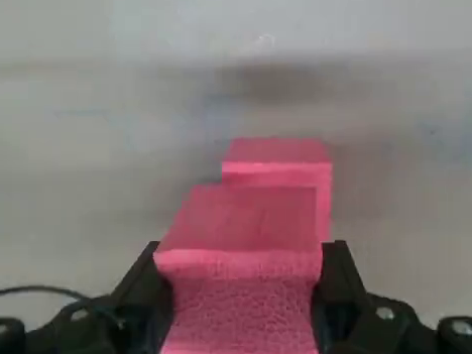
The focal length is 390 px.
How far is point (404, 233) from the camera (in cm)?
29.5
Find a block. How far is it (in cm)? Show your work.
Pixel: (220, 271)
Edges: (165, 277), (318, 277)
Span in pixels = 318 − 165 = 153 px
Actual span ≈ 4.6 cm
Distance = focal length × actual span / span in pixels = 390 × 4.6 / 153 = 11.7 cm
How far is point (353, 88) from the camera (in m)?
0.27
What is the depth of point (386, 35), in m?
0.27
